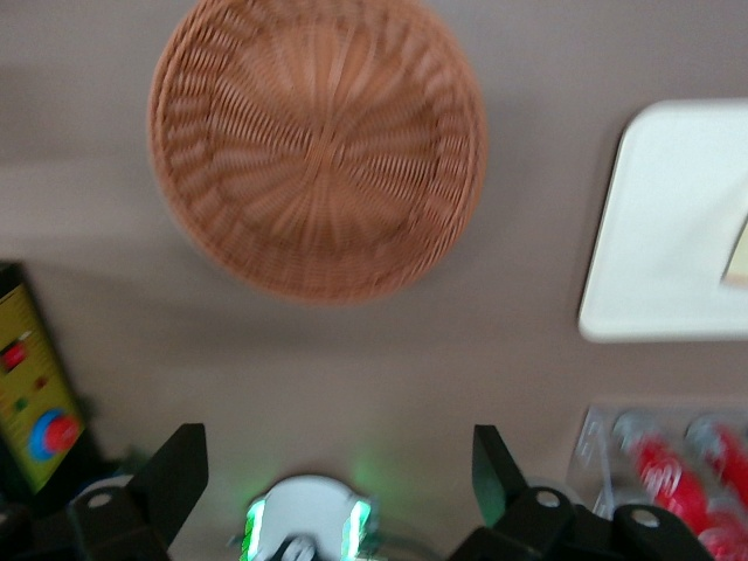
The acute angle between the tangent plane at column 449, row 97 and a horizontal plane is 59°.
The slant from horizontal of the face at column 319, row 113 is 2°.
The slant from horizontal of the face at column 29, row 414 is 88°.
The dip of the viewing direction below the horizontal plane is 61°.
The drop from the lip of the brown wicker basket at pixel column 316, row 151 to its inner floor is 1.7 inches.
